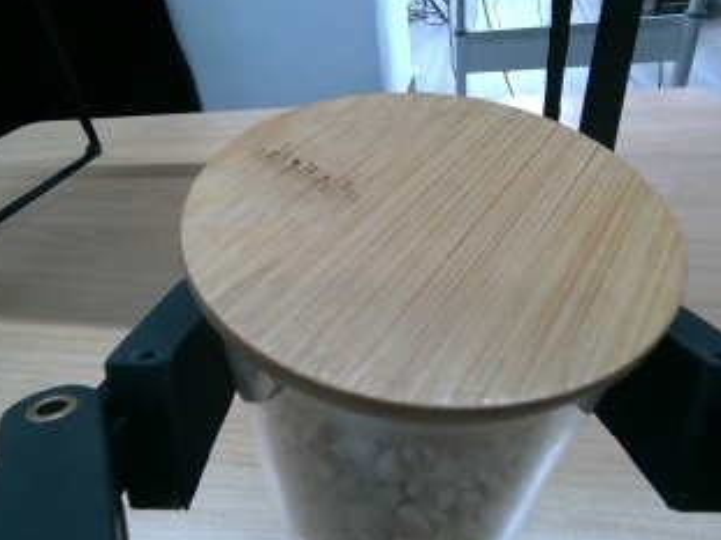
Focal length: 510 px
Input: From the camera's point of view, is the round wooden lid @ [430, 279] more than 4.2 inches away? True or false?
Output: false
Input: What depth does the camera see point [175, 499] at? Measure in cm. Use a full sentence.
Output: Along the camera's viewing axis, point [175, 499] is 7.0 centimeters out.
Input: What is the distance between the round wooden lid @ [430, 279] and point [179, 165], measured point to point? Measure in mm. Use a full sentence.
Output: Point [179, 165] lies at a distance from the round wooden lid @ [430, 279] of about 410 millimeters.
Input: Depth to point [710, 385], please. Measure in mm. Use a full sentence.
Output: The estimated depth of point [710, 385] from the camera is 64 millimeters.
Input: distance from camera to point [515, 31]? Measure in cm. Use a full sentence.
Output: The z-distance from the camera to point [515, 31] is 152.9 centimeters.
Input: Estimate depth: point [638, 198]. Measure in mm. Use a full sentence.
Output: The range from the camera to point [638, 198] is 72 millimeters.
